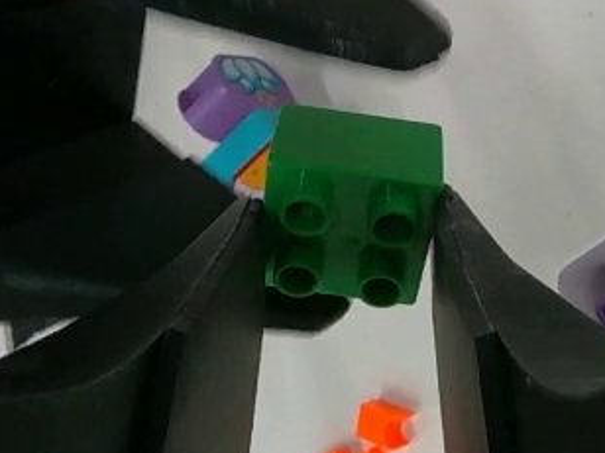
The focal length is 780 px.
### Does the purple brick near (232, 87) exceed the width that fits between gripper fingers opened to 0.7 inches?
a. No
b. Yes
b

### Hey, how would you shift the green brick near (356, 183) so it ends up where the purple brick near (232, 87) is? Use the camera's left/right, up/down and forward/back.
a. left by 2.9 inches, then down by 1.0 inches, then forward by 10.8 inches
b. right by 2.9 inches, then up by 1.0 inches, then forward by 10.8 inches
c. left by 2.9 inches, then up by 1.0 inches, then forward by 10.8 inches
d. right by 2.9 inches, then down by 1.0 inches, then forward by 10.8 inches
c

